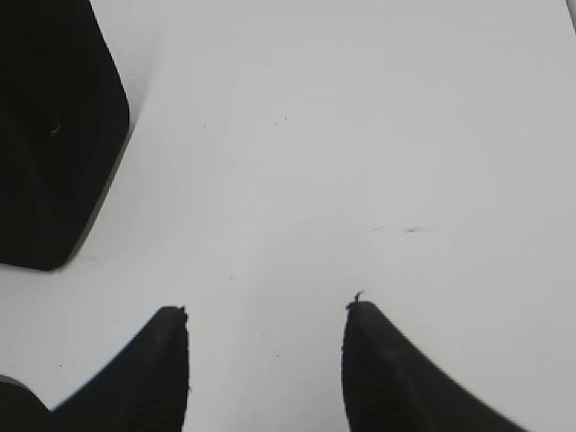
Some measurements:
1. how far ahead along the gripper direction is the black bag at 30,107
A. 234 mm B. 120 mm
A. 234 mm
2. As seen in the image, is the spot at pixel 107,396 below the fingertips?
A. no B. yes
B. yes
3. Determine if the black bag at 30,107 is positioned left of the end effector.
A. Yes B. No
A. Yes
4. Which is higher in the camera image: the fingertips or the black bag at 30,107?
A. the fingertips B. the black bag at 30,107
B. the black bag at 30,107
